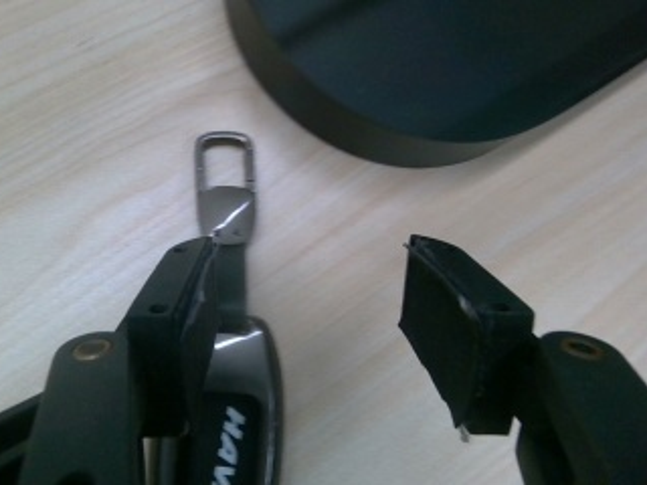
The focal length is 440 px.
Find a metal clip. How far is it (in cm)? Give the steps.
Pixel: (225, 203)
Opposite edges: (196, 189), (252, 186)
Apparent size = √((252 - 196)² + (189 - 186)²) = 56 px
Real size ≈ 2.1 cm
Depth = focal length × real size / apparent size = 440 × 2.1 / 56 = 16.5 cm
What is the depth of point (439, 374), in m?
0.085
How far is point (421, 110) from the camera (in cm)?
17.9
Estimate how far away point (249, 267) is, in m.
0.158
